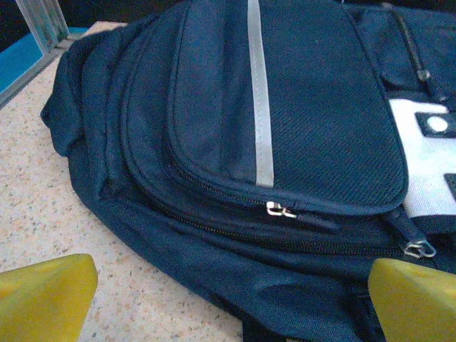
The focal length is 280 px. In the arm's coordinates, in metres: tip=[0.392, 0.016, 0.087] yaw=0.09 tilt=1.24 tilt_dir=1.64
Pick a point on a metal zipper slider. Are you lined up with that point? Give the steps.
Metal zipper slider: at (415, 246)
Going straight down, the gripper lands at: (224, 332)
Gap right in the image: about 0.103 m
Gap up in the image: about 0.037 m
Image right, in the arm's axes = (cos(yaw), sin(yaw)) = (cos(0.09), sin(0.09)) = (0.996, 0.090)
Image up, in the arm's axes = (-sin(yaw), cos(yaw)) = (-0.090, 0.996)
Move = gap right * image right + gap up * image up = 0.103 * (0.996, 0.090) + 0.037 * (-0.090, 0.996) = (0.099, 0.046) m
Goal = tip + move = (0.392, 0.016) + (0.099, 0.046) = (0.491, 0.062) m
Length of the move = sqrt(0.099^2 + 0.046^2) = 0.109 m
Lined up (within 0.02 m)? 0.109 >= 0.02, so no
